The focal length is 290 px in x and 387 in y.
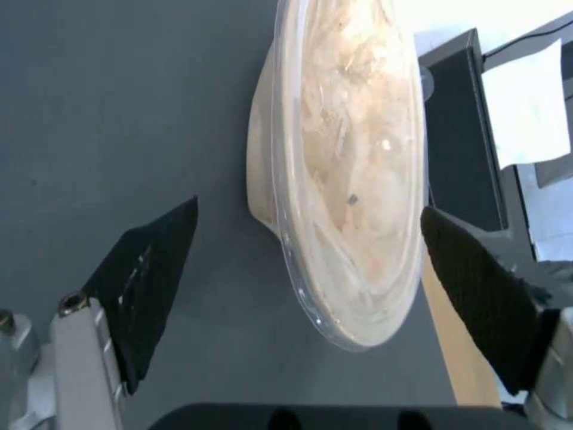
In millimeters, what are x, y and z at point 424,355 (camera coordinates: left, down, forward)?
(-162, 120, 334)

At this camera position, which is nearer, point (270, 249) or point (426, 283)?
point (270, 249)

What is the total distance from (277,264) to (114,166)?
0.324 feet

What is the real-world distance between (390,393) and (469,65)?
29.1 centimetres

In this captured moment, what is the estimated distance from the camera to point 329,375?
20.6 cm

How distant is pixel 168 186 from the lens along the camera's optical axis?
138 mm

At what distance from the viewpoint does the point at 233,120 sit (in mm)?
172

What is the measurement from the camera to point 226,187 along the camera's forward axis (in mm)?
162

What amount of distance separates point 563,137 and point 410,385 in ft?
1.092

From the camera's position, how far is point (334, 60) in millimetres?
207

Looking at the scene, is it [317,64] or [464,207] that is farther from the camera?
[464,207]

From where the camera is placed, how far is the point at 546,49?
35.8cm

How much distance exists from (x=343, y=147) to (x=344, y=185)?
0.024 m

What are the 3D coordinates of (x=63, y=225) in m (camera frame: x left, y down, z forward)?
(0.082, 0.003, 0.107)

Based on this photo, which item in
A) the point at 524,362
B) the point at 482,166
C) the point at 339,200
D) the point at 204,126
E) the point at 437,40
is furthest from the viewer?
the point at 437,40

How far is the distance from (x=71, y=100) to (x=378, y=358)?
0.256 meters

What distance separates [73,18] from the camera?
11.7 centimetres

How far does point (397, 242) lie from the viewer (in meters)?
0.182

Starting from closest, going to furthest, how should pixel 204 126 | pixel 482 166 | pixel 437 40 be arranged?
pixel 204 126 < pixel 482 166 < pixel 437 40

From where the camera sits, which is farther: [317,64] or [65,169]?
[317,64]

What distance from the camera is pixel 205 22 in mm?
165

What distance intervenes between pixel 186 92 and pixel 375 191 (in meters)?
0.131

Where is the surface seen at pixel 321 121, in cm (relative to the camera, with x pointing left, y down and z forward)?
(-2.5, -4.9, 20.1)
